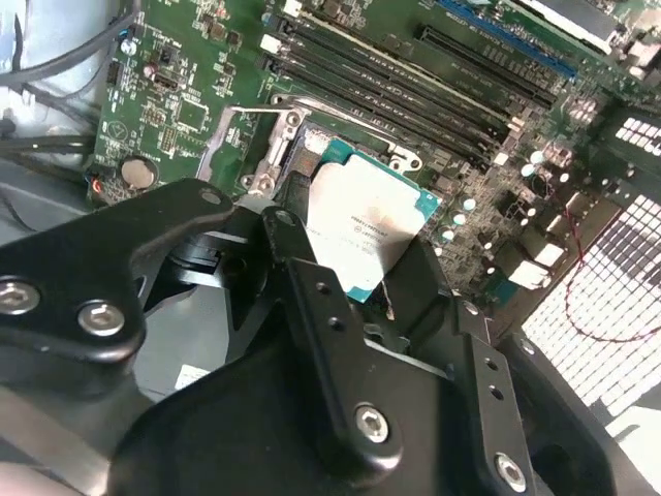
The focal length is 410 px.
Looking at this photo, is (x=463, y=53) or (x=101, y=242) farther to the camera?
(x=463, y=53)

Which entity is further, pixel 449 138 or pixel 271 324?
pixel 449 138

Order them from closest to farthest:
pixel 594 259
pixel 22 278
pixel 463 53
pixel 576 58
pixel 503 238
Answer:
1. pixel 22 278
2. pixel 576 58
3. pixel 463 53
4. pixel 594 259
5. pixel 503 238

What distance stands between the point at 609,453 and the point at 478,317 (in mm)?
42

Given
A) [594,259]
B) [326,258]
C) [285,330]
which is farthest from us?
[594,259]

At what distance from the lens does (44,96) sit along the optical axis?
25.8 centimetres

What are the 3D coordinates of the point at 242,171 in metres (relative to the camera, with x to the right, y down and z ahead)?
(-0.057, -0.049, 0.269)

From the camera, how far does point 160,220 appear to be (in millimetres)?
88

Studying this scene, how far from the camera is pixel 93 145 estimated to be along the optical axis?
0.883ft

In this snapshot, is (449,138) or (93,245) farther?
(449,138)

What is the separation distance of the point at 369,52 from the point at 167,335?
0.640 ft

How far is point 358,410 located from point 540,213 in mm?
264

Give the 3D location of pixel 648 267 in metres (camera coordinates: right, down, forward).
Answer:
(0.171, 0.011, 0.217)

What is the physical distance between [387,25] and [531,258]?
17.5 cm

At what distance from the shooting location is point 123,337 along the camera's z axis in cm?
6.0

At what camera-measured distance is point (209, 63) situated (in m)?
0.235

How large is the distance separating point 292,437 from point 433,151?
231 mm

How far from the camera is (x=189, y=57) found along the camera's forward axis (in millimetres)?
234

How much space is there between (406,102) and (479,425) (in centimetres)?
20.9

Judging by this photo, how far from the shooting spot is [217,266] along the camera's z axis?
0.105 m

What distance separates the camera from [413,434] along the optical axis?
7.3 centimetres

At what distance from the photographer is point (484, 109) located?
245 mm

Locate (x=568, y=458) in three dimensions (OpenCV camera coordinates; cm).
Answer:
(5.3, 4.7, 9.0)
